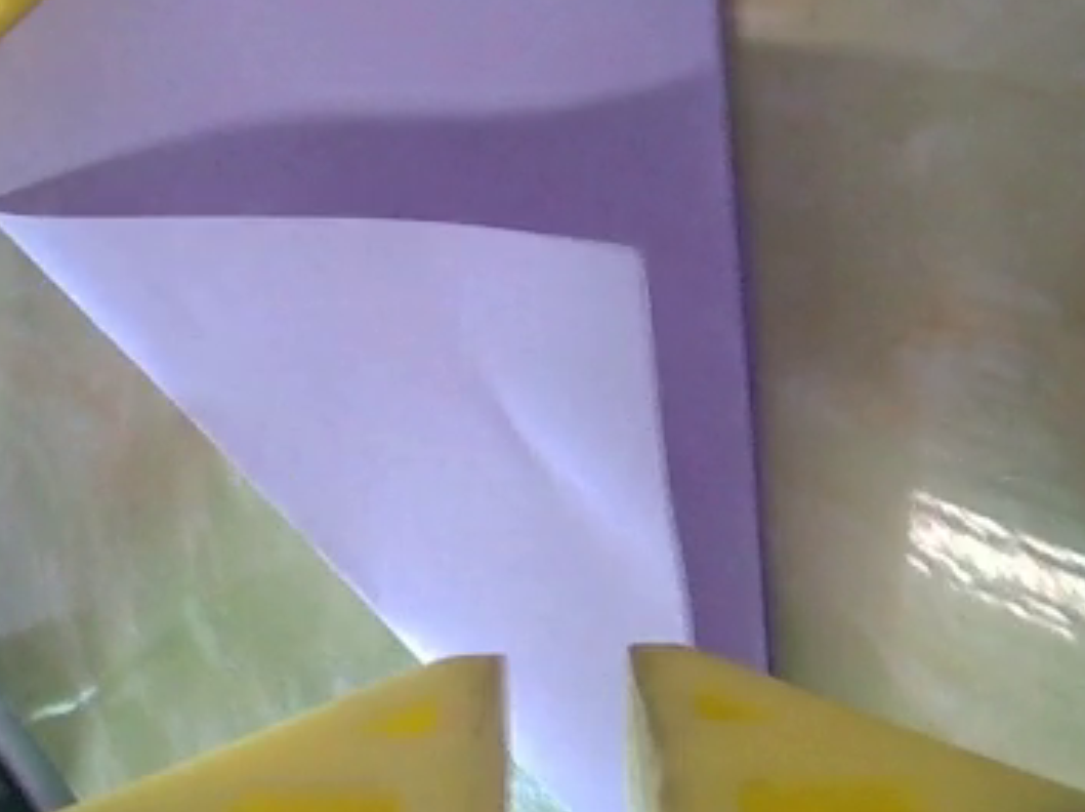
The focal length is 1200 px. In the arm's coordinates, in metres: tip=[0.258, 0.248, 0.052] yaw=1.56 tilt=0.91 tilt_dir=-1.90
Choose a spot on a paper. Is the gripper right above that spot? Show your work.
Paper: at (361, 139)
Going straight down, the gripper lands at: (878, 550)
Error right in the picture ≈ -0.073 m
Error up in the picture ≈ 0.037 m
Picture right, in the arm's axes = (cos(yaw), sin(yaw)) = (cos(1.56), sin(1.56)) = (0.011, 1.000)
Picture up, in the arm's axes = (-sin(yaw), cos(yaw)) = (-1.000, 0.011)
Move = error right × picture right + error up × picture up = -0.073 × (0.011, 1.000) + 0.037 × (-1.000, 0.011) = (-0.038, -0.073) m
Goal = tip + move = (0.258, 0.248) + (-0.038, -0.073) = (0.220, 0.175) m
Distance to move = √((-0.038)² + (-0.073)²) = 0.082 m
Lined up (within 0.02 m)? 0.082 ≥ 0.02, so no
